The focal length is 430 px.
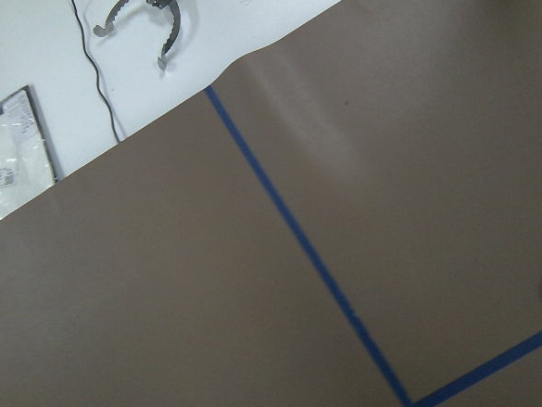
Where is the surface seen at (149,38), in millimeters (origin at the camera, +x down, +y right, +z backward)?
(-263, -194, -685)

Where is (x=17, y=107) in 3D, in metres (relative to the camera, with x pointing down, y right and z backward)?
(-0.161, -0.423, -0.711)

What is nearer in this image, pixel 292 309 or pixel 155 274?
pixel 292 309

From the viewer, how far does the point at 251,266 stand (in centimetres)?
44.0

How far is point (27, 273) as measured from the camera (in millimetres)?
501

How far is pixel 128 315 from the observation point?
457 millimetres

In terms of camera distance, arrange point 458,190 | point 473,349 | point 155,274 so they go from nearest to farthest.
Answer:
point 473,349 < point 458,190 < point 155,274

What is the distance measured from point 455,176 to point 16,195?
0.623 meters

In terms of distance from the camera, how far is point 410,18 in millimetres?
474

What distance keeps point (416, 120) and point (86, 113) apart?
0.499 meters

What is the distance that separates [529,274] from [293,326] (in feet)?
0.705

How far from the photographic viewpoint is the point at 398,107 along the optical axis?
0.449 meters

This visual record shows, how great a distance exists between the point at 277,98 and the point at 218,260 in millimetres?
192

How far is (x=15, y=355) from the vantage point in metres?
0.477

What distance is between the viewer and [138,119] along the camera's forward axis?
64.8cm

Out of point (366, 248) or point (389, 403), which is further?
point (366, 248)

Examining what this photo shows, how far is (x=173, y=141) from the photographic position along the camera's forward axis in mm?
501

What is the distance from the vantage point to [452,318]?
0.383 meters

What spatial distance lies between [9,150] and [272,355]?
0.558 metres

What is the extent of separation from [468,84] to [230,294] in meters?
0.321

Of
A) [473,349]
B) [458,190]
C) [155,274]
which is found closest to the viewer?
[473,349]

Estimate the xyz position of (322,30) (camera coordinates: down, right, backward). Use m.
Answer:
(-0.198, 0.059, -0.494)
